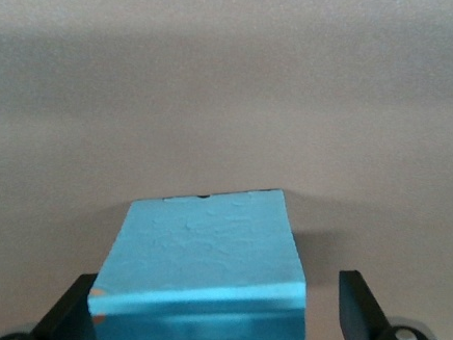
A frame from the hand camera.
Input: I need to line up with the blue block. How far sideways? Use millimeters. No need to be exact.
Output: Left 3 millimetres.
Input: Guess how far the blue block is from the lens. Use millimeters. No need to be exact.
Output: About 111 millimetres.
